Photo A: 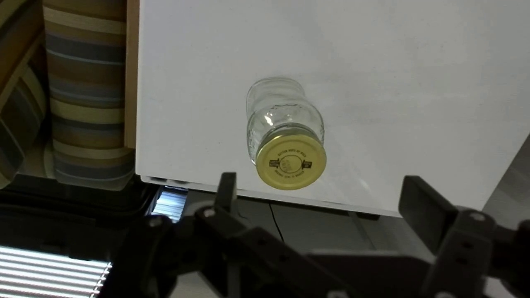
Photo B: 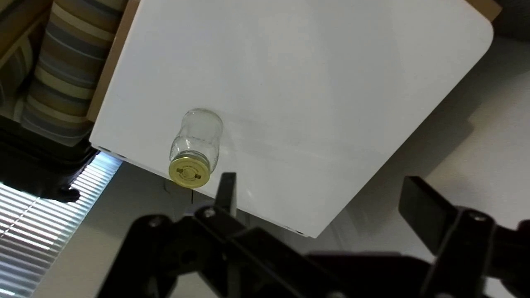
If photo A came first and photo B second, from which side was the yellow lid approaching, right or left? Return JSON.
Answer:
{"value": "right"}
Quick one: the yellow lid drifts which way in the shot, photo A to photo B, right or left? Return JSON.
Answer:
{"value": "left"}
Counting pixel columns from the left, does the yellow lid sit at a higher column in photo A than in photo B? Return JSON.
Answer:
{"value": "yes"}
